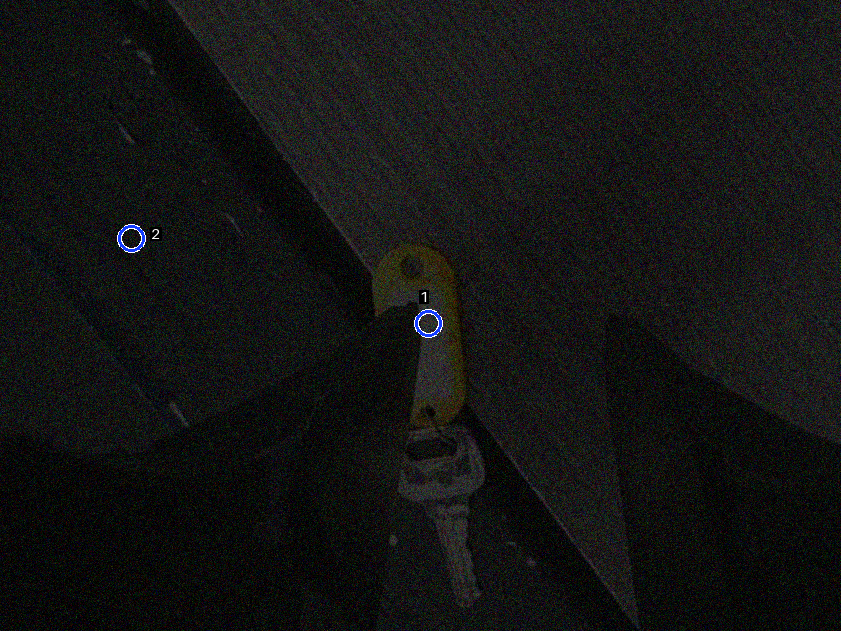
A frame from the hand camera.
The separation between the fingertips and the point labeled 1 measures 3 centimeters.
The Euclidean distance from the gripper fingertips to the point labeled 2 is 11 centimeters.
